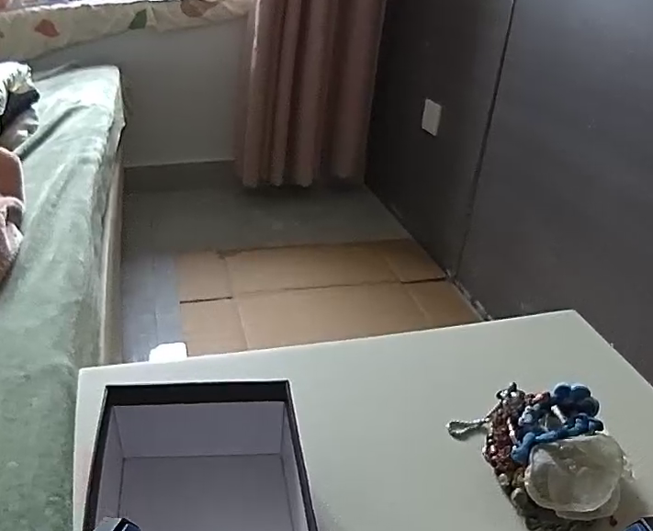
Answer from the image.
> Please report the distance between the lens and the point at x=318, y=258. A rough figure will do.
1.5 m
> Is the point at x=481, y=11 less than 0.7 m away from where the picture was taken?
No
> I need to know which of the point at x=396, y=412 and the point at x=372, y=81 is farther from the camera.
The point at x=372, y=81
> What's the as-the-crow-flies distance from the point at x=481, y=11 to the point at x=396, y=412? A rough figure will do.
1.1 m
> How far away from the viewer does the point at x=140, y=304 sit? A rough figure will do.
1.3 m
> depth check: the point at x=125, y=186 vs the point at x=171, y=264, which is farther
The point at x=125, y=186
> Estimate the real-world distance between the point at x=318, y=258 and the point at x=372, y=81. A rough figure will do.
0.7 m
